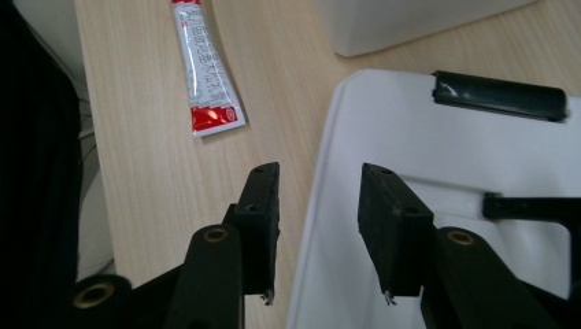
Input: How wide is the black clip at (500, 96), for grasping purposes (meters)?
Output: roughly 0.019 meters
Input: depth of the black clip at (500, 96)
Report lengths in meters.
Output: roughly 0.160 meters
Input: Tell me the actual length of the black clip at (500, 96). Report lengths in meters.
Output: roughly 0.069 meters
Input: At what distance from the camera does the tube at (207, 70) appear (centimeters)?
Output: roughly 19.5 centimeters
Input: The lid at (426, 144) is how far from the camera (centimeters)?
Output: roughly 16.5 centimeters
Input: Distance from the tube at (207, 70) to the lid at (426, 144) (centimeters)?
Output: roughly 14.3 centimeters
